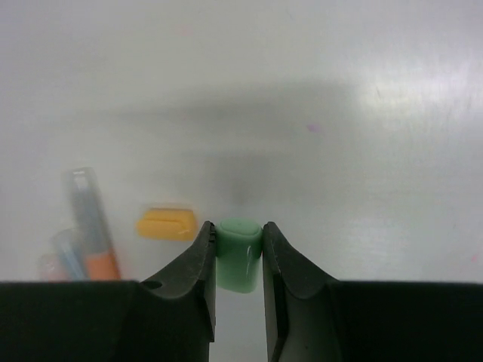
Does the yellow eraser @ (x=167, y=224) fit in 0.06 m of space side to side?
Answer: Yes
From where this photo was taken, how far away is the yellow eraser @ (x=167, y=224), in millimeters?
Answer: 216 mm
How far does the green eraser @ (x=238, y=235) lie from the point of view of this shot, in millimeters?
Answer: 129 mm
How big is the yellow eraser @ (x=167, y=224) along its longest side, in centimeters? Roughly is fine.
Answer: 4 cm
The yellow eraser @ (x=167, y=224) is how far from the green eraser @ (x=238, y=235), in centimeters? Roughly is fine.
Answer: 10 cm
